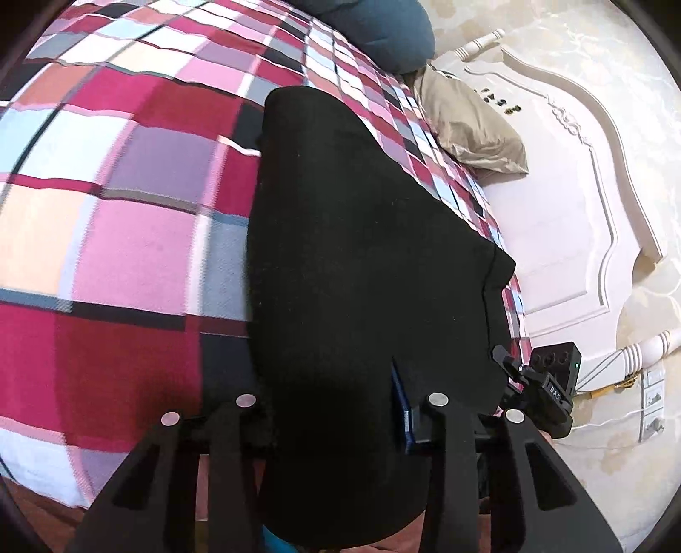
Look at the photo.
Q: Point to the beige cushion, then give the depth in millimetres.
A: column 473, row 127, 565 mm
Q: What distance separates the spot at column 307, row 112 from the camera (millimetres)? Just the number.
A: 140
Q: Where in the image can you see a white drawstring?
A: Not in the image
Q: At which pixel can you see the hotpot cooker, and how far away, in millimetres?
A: Not in view
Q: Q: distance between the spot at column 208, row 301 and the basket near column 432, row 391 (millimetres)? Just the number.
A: Not found
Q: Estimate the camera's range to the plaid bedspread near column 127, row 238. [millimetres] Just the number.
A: 95
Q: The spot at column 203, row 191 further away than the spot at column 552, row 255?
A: No
